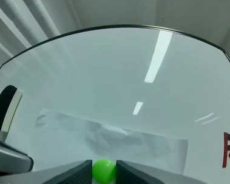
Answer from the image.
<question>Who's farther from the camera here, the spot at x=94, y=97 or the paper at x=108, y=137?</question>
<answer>That's the spot at x=94, y=97.</answer>
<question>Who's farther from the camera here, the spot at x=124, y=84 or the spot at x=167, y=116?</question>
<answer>That's the spot at x=124, y=84.</answer>
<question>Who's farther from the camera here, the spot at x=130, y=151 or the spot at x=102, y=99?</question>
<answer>That's the spot at x=102, y=99.</answer>
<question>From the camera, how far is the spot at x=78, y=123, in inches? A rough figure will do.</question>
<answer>5 inches from the camera.</answer>
